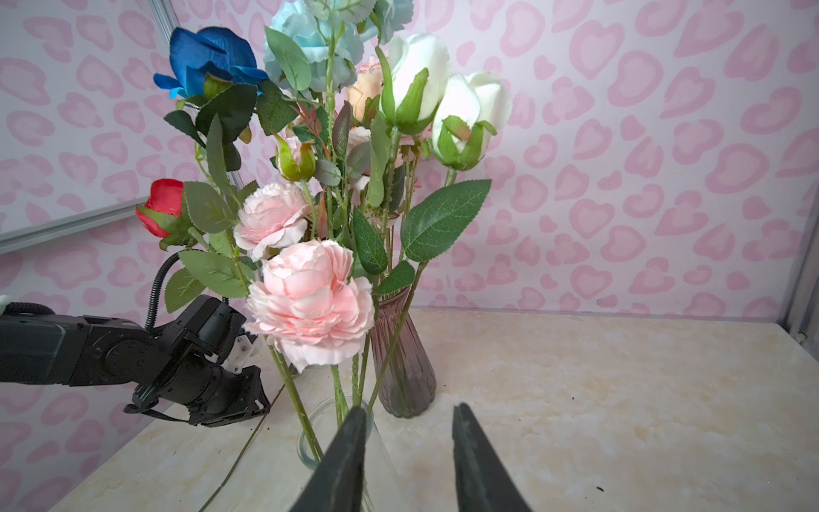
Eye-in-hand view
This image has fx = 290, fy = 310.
Going straight to the red rose at (166, 189) from the dark ribbed vase at (408, 386), does the wrist move toward the image's right or left side? left
If this photo were rotated 90 degrees clockwise, would the red rose at (166, 189) end up nearer the bottom or top? top
Is the list [the dark blue flower at (214, 52), the green stem at (382, 374)] already sorted by image x from largest to smallest, with x growing rightward? no
Would the green stem at (382, 374) lead if the dark ribbed vase at (408, 386) and the green stem at (382, 374) got reeled in toward the camera together? yes
Taking error as where the robot ended minus where it should be, in image x increasing rightward: if it should be at the dark blue flower at (214, 52) but ended at the dark ribbed vase at (408, 386), is the error positive or negative? positive
